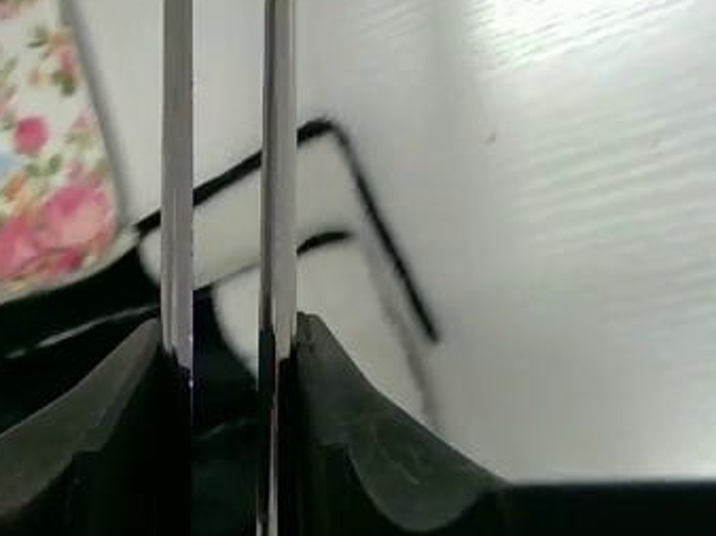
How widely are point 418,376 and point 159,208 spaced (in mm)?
108

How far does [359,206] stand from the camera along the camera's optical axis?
279 millimetres

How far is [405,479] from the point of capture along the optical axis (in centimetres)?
8.0

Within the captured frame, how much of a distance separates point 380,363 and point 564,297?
61 millimetres

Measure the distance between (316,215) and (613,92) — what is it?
0.326 ft

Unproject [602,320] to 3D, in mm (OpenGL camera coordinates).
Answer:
(75, -16, -270)

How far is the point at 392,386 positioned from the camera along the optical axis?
0.275 metres

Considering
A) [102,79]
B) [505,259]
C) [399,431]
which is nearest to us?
[399,431]

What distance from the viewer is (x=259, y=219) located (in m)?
0.284

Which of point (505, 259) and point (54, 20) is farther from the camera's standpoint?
point (54, 20)

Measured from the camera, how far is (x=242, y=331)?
28.2 centimetres

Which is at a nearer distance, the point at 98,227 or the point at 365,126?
the point at 365,126

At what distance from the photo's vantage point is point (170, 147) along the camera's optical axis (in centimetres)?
29.4

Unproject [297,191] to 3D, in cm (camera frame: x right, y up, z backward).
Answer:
(-2.1, 2.6, -27.9)

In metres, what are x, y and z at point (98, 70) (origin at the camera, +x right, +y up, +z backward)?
(-0.096, 0.073, -0.299)

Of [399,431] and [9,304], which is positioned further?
[9,304]

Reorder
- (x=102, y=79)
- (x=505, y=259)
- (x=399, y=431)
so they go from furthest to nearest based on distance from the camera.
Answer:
(x=102, y=79) > (x=505, y=259) > (x=399, y=431)

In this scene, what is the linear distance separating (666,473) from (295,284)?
0.129 metres

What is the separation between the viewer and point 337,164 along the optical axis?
27.8 centimetres

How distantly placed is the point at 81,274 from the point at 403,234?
12.1 cm

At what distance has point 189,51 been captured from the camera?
0.289 meters

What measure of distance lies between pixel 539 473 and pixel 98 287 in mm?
165

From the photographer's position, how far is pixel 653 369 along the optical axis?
269mm
